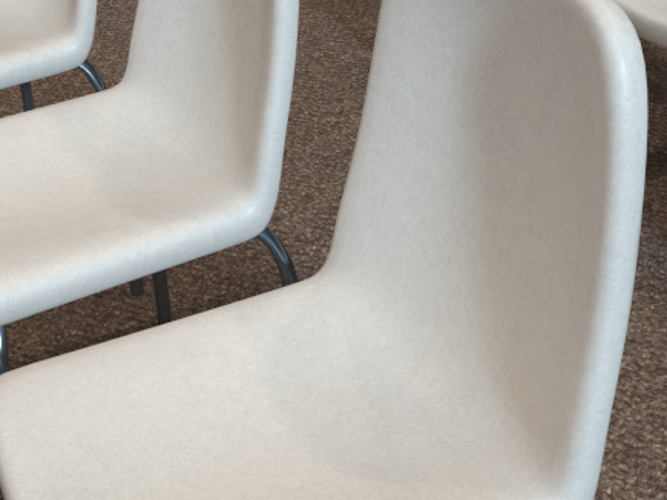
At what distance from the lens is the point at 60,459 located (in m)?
1.34

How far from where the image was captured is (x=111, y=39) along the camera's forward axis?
3.34 meters

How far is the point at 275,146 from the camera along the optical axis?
1678 mm

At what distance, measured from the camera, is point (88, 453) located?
1.35 metres

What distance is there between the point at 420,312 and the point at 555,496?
0.89 ft

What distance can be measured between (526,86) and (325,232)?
128 centimetres

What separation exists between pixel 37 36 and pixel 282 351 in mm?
953

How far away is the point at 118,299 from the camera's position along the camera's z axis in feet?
7.80

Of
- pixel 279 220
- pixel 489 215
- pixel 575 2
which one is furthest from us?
pixel 279 220

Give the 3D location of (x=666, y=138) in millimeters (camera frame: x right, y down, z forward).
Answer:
(667, -229, 2821)

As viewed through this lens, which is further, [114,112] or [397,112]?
[114,112]

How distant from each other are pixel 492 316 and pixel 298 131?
1.55 m

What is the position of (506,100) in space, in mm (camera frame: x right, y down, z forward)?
(168, -144, 1328)

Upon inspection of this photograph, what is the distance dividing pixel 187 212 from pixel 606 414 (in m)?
0.64

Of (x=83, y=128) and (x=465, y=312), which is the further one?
(x=83, y=128)

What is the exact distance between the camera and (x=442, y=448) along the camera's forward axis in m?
1.35

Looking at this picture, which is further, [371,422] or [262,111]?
[262,111]

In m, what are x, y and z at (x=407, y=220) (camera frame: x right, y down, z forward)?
(0.08, -0.03, 1.48)

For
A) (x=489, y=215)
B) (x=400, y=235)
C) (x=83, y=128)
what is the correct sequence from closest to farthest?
(x=489, y=215) → (x=400, y=235) → (x=83, y=128)

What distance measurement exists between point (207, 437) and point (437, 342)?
0.83 ft

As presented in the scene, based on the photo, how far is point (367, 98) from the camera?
1470 mm

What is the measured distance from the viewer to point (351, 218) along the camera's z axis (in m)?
1.53

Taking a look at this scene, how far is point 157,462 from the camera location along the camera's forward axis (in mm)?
1346
